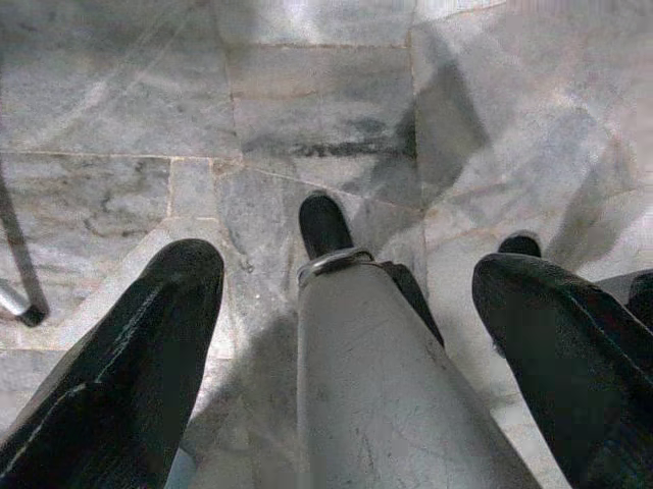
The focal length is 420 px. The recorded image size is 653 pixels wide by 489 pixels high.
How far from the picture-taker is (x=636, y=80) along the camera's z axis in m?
0.607

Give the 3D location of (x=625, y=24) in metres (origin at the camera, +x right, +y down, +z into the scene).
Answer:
(0.429, -0.313, 0.596)

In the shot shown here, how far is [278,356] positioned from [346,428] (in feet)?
1.827

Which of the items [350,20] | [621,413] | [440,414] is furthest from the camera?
[350,20]

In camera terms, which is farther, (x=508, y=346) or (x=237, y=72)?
(x=237, y=72)

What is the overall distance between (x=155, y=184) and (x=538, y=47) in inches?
23.66

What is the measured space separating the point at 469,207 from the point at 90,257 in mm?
591

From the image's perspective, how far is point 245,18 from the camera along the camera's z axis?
0.591 meters

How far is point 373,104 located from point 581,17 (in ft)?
1.057

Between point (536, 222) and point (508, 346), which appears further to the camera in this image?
point (536, 222)

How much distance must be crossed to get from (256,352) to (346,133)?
1.212ft

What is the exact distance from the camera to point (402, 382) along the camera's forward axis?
136mm

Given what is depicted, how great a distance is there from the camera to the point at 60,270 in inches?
25.32

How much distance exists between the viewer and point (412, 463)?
10.7 centimetres

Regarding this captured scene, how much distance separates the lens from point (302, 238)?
63.2cm

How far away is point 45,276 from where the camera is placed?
64.5 centimetres

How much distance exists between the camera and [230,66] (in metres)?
0.600

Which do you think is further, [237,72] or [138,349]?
[237,72]

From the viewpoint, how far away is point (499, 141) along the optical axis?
0.617 metres

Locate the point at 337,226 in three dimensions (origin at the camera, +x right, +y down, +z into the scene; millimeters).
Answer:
(12, -21, 602)

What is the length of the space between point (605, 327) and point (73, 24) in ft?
2.437

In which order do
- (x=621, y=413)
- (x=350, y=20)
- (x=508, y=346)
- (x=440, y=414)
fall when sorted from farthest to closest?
(x=350, y=20) > (x=440, y=414) > (x=508, y=346) > (x=621, y=413)

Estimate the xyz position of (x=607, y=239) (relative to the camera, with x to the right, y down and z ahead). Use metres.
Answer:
(0.434, -0.002, 0.639)
